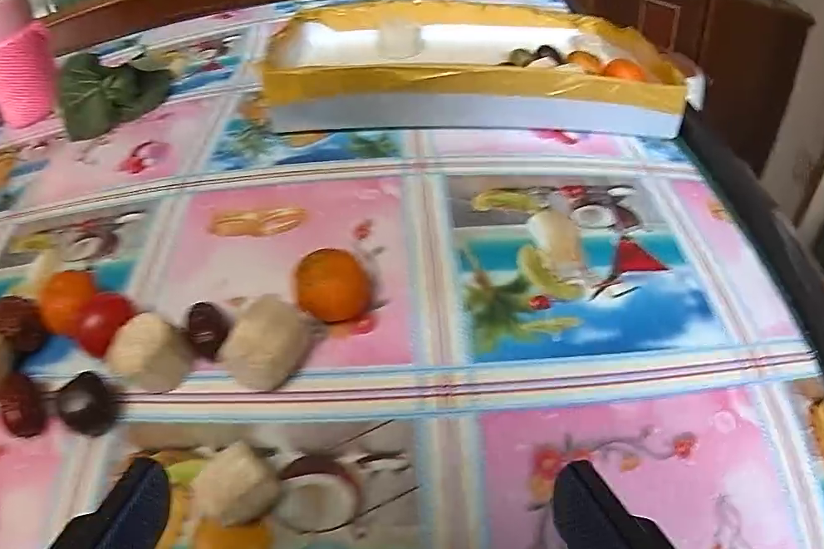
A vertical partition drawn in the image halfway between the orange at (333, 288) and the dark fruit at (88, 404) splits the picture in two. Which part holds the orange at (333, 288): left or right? Right.
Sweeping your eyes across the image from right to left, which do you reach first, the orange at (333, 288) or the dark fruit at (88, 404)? The orange.
